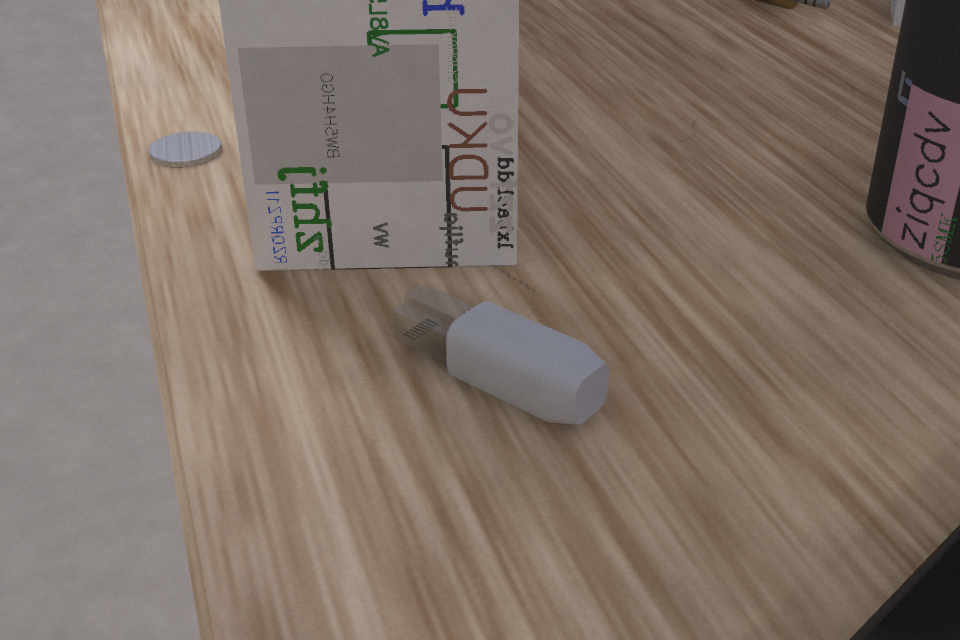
What's the distance from my viewpoint to the coin at (185, 149)? Reply in plain English. -> The coin at (185, 149) appears at a camera distance of 314mm.
Depth to the spot at pixel (215, 583), please. Reply in plain English. -> The depth of the spot at pixel (215, 583) is 181mm.
Depth to the plug at (505, 355), please. Reply in plain English. -> The distance from the camera to the plug at (505, 355) is 212mm.
How far is the spot at pixel (215, 583) away from the plug at (505, 355)? Reply in plain English. -> Going straight from the spot at pixel (215, 583) to the plug at (505, 355) covers 66mm.
Estimate the distance between the camera and the spot at pixel (493, 73). Reply in plain English. -> Measured from the camera, the spot at pixel (493, 73) is 237mm away.
Depth estimate for the spot at pixel (906, 24), please. Reply in plain English. -> From the lens, the spot at pixel (906, 24) is about 246mm away.
How far away from the viewer does the spot at pixel (501, 2) sit? Reply in plain English. -> The spot at pixel (501, 2) lies at roughly 229mm from the camera.
depth of the spot at pixel (521, 391)
Reply in plain English. -> In this image, the depth of the spot at pixel (521, 391) is roughly 213mm.
